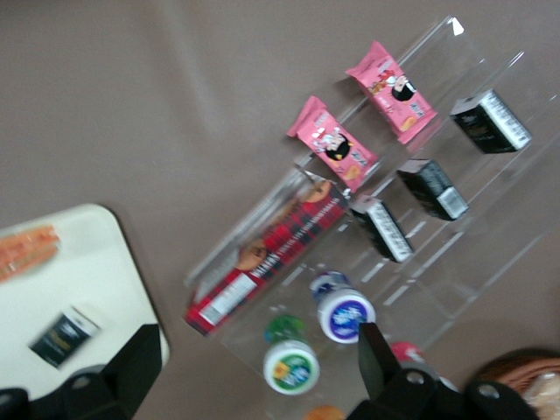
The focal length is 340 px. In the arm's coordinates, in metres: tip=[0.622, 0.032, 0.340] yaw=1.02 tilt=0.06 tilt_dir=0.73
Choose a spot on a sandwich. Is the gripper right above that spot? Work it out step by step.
Sandwich: at (26, 249)
Spot straight below the gripper: (263, 214)
Offset right in the image ≈ -0.321 m
Offset up in the image ≈ -0.034 m
Image right, in the arm's axes = (cos(yaw), sin(yaw)) = (cos(1.02), sin(1.02)) = (0.523, 0.852)
Image up, in the arm's axes = (-sin(yaw), cos(yaw)) = (-0.852, 0.523)
Move = offset right × image right + offset up × image up = -0.321 × (0.523, 0.852) + (-0.034) × (-0.852, 0.523) = (-0.139, -0.291) m
New position = tip + move = (0.622, 0.032) + (-0.139, -0.291) = (0.483, -0.259) m
Length of the move = √((-0.139)² + (-0.291)²) = 0.322 m
Lined up (within 0.02 m)? 0.322 ≥ 0.02, so no
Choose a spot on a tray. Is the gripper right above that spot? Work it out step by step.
Tray: at (78, 271)
Spot straight below the gripper: (263, 214)
Offset right in the image ≈ -0.272 m
Offset up in the image ≈ -0.075 m
Image right, in the arm's axes = (cos(yaw), sin(yaw)) = (cos(1.02), sin(1.02)) = (0.523, 0.852)
Image up, in the arm's axes = (-sin(yaw), cos(yaw)) = (-0.852, 0.523)
Move = offset right × image right + offset up × image up = -0.272 × (0.523, 0.852) + (-0.075) × (-0.852, 0.523) = (-0.078, -0.271) m
New position = tip + move = (0.622, 0.032) + (-0.078, -0.271) = (0.544, -0.239) m
Length of the move = √((-0.078)² + (-0.271)²) = 0.282 m
Lined up (within 0.02 m)? 0.282 ≥ 0.02, so no
